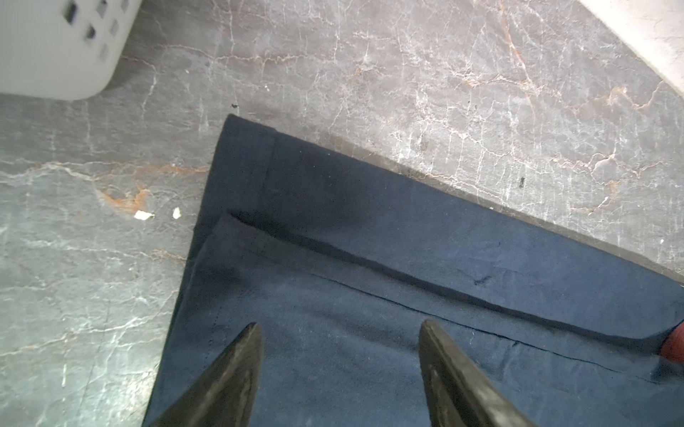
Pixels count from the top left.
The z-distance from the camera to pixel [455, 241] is 6.4in.
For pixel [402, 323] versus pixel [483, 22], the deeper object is pixel [483, 22].
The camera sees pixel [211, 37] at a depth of 5.0in.
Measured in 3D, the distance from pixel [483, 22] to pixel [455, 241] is 6.2in.
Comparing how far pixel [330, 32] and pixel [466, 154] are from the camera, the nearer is pixel [330, 32].
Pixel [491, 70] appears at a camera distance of 7.3in.
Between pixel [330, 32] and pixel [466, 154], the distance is 4.8in.
